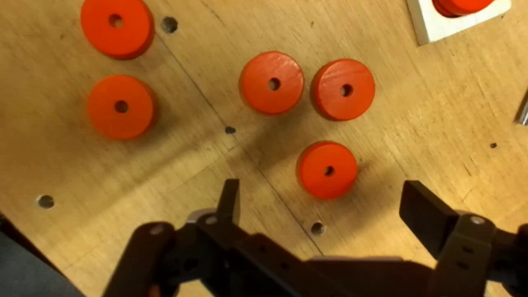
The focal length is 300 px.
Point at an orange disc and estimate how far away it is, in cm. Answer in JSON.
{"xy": [272, 77], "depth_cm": 17.4}
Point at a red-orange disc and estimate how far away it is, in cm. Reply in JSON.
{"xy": [343, 81], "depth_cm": 17.9}
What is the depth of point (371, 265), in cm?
9.3
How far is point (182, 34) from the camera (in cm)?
17.5
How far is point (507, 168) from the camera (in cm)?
21.2
